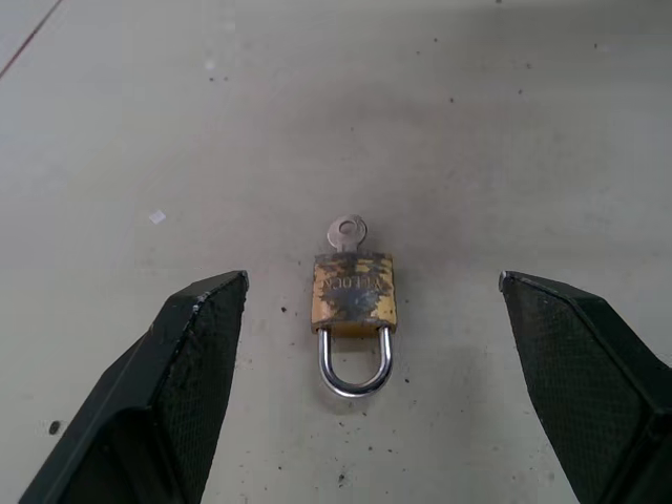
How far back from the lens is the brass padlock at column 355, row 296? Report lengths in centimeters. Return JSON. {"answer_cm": 11.5}
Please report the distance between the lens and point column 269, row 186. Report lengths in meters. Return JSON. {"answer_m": 0.148}
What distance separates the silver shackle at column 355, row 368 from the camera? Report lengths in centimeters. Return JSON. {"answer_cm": 11.2}
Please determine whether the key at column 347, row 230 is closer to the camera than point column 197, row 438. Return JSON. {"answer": false}
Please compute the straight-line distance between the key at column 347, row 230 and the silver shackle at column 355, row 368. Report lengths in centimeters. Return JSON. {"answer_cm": 4.5}
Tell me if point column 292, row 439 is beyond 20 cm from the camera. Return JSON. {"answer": false}
